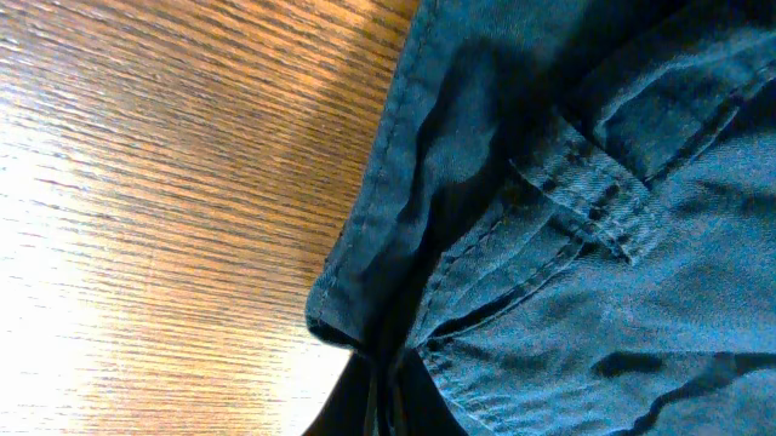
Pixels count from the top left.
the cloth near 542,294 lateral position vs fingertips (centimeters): 3.8 to the right
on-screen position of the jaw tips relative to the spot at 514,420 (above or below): above
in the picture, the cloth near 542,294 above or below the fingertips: above
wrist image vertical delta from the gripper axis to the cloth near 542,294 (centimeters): 1.4 up
